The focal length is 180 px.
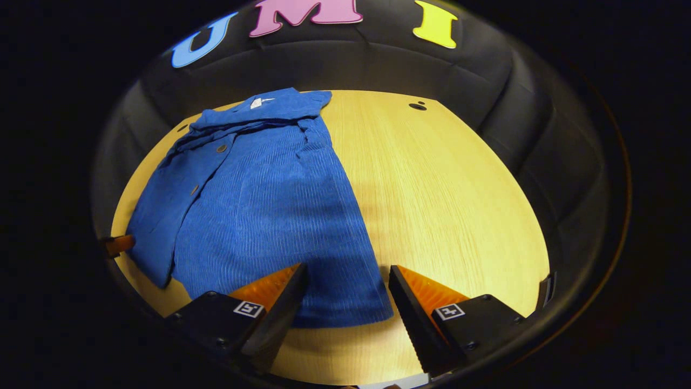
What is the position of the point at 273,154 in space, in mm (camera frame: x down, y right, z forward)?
(-75, -110, 235)

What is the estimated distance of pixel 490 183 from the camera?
214mm

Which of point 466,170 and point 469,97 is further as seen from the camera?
point 469,97

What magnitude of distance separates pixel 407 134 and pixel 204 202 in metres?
0.353

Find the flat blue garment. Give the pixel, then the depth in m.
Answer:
(259, 199), 0.183 m

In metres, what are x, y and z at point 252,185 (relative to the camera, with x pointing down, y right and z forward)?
(-0.019, -0.119, 0.196)

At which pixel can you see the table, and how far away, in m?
[442,199], 0.196 m

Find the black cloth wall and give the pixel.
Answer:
(486, 92)

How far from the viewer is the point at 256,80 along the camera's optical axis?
1.293 feet

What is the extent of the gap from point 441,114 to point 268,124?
43.9cm

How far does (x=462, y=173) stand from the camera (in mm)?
227

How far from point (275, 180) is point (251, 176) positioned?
40 millimetres

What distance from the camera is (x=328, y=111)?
1.145ft

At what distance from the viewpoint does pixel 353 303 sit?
0.393 ft

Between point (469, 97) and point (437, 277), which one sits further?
point (469, 97)

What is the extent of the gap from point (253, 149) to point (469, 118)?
0.757 meters

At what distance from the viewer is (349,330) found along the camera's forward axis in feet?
0.356

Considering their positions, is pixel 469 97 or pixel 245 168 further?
pixel 469 97

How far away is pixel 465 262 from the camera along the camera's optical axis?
5.62 inches

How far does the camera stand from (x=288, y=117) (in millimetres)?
276
